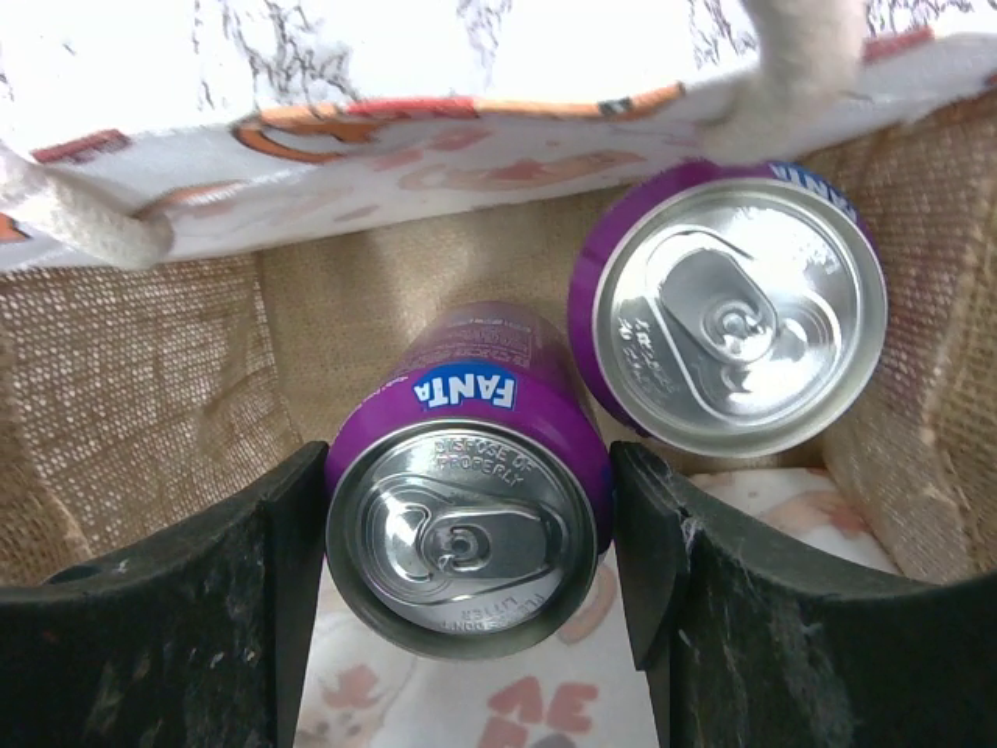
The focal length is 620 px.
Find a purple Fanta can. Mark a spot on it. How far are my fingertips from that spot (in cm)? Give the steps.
Where the fingertips would meet: pixel (473, 452), depth ≈ 14.9 cm
Purple Fanta can: pixel (728, 295), depth ≈ 11.2 cm
Forward = object depth - fingertip depth = 11.2 - 14.9 = -3.7 cm
Right of the fingertips ≈ 4.8 cm
Down from the fingertips ≈ -3.3 cm
Distance = sqrt(forward^2 + right^2 + down^2) = sqrt((-3.7)^2 + 4.8^2 + (-3.3)^2) = 6.9 cm
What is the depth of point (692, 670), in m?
0.09
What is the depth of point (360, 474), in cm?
11.6
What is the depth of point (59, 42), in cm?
24.2
